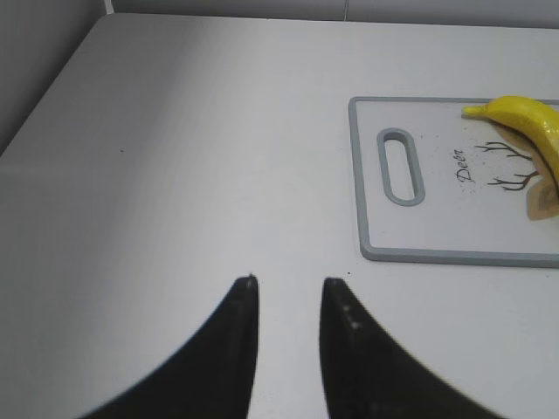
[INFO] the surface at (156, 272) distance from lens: 0.382 metres
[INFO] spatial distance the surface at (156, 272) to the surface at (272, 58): 0.351 metres
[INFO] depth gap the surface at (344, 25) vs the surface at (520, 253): 0.261 metres
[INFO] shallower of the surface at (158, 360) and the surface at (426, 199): The surface at (158, 360)
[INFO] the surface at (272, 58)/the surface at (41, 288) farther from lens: The surface at (272, 58)
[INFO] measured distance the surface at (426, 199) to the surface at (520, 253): 0.093 metres
